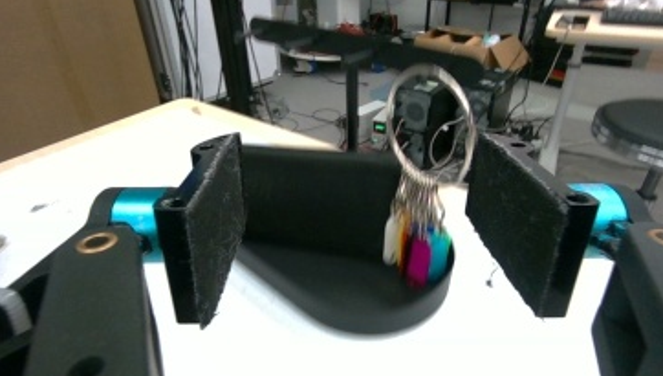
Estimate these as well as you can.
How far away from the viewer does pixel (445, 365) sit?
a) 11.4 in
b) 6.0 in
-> a
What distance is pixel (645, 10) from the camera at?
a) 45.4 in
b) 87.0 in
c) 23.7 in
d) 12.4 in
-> a
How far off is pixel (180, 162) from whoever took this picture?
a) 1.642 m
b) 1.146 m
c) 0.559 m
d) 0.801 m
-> c
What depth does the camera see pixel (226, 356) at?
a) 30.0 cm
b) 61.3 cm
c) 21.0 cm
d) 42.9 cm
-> a
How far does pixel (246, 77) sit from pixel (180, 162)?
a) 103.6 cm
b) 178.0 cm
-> a
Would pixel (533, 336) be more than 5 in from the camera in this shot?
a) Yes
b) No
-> a
